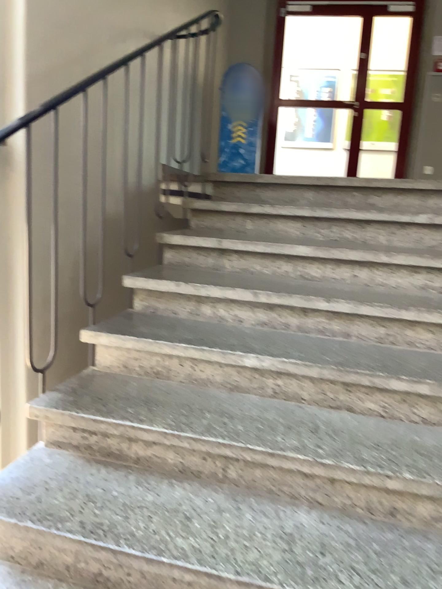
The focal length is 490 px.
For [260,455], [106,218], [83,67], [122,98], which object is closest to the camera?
[260,455]

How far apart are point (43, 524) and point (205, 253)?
1.39 meters

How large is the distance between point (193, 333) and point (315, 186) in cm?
126

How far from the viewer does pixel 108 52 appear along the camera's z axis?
2.54 m

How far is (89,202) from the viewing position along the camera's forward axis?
2.46 metres

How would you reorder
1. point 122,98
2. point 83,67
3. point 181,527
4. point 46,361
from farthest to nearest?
point 122,98
point 83,67
point 46,361
point 181,527

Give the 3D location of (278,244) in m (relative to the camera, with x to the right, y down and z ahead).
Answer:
(0.27, -0.20, 2.27)

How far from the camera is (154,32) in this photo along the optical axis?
331 centimetres

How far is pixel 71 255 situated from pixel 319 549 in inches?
59.5

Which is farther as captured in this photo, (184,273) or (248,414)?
(184,273)

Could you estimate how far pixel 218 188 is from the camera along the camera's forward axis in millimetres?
2734

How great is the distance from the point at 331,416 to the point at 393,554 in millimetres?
439

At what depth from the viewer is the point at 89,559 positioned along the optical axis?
123 cm

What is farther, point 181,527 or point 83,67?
point 83,67

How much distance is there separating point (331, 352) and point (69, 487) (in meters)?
0.93

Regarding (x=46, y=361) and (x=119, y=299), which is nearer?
(x=46, y=361)

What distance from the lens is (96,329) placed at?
6.21ft

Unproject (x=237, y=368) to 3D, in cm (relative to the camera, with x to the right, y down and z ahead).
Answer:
(6, 28, 170)

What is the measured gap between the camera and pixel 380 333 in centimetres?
182

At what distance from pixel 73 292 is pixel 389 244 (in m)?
1.46

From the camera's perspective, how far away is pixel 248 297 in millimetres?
1962

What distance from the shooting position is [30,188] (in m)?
1.92

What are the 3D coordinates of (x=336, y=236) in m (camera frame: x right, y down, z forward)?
(0.55, -0.24, 2.35)
